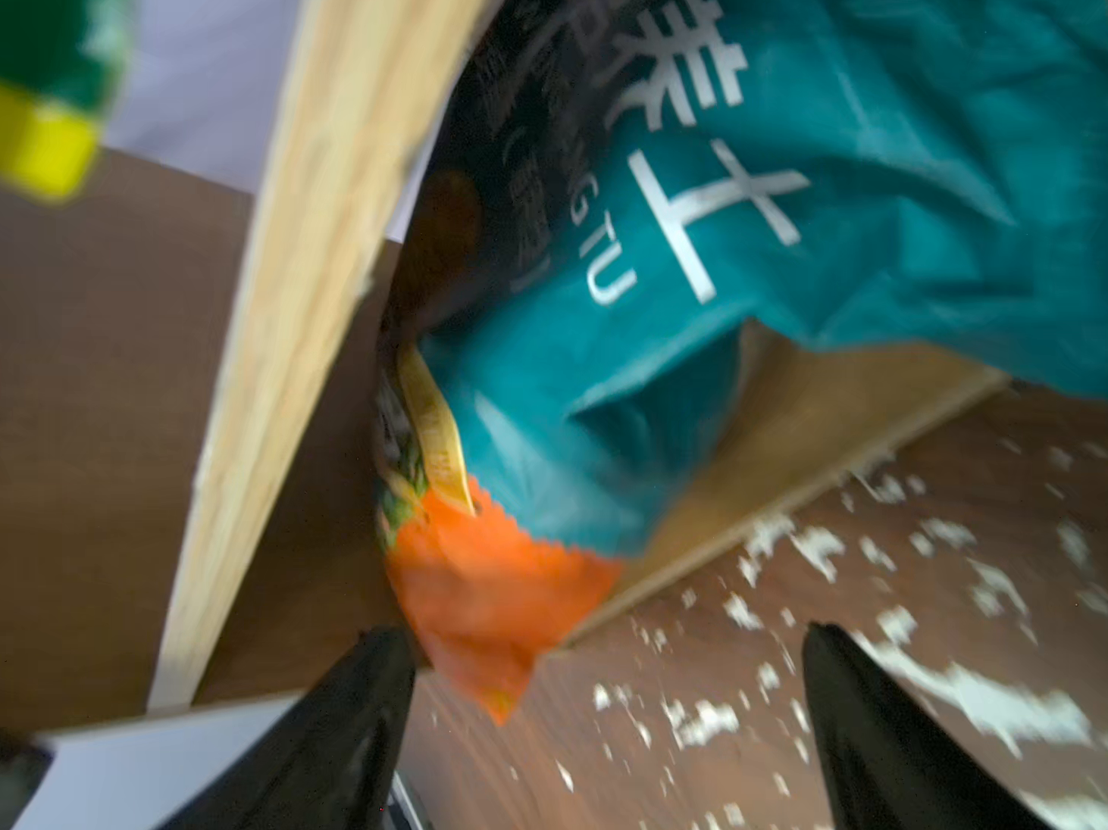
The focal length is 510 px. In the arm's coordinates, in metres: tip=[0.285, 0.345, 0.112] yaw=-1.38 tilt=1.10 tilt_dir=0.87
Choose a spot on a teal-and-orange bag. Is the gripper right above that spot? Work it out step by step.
Teal-and-orange bag: pixel (852, 163)
Going straight down, the gripper lands at: (875, 622)
Error right in the picture ≈ 0.047 m, after correcting for the viewing angle (in raw pixels, the point is left of the landing spot)
Error up in the picture ≈ 0.081 m
Picture right, in the arm's axes = (cos(yaw), sin(yaw)) = (cos(-1.38), sin(-1.38)) = (0.190, -0.982)
Picture up, in the arm's axes = (-sin(yaw), cos(yaw)) = (0.982, 0.190)
Move = error right × picture right + error up × picture up = 0.047 × (0.190, -0.982) + 0.081 × (0.982, 0.190) = (0.088, -0.031) m
New position = tip + move = (0.285, 0.345) + (0.088, -0.031) = (0.373, 0.314) m
Distance to move = √(0.088² + (-0.031)²) = 0.093 m
Lined up (within 0.02 m)? 0.093 ≥ 0.02, so no
